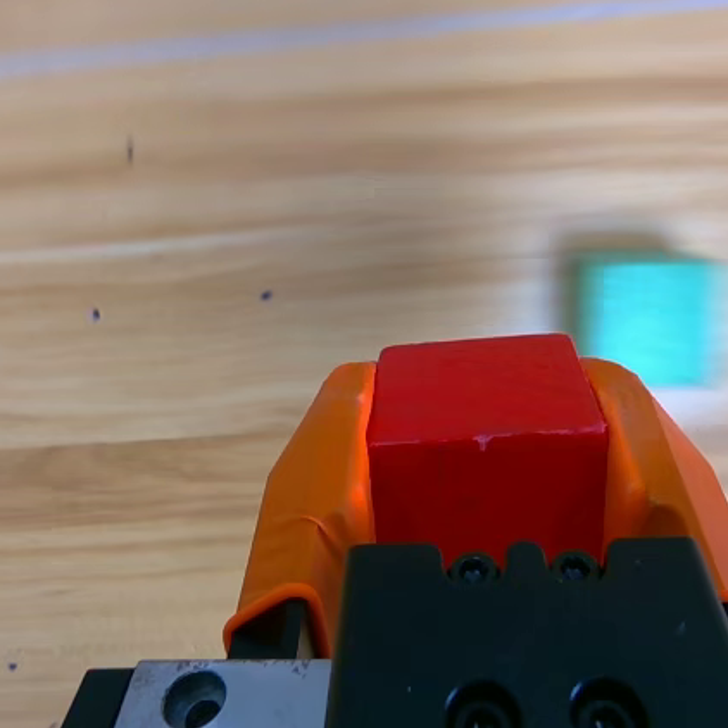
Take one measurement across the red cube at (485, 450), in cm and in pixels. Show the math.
True span: about 4.0 cm
Endpoints: (370, 454), (610, 446)
Span in pixels = sqrt((610 - 370)^2 + (454 - 446)^2) = 240 px
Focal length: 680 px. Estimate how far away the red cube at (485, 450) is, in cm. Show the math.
Distance from the camera = focal length * true span / span in pixels = 680 * 4.0 / 240 = 11.3 cm
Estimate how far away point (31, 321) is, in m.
0.260
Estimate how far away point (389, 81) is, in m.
0.236
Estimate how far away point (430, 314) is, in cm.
25.5
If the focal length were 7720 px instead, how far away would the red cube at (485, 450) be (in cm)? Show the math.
Distance from the camera = focal length * true span / span in pixels = 7720 * 4.0 / 240 = 128.7 cm
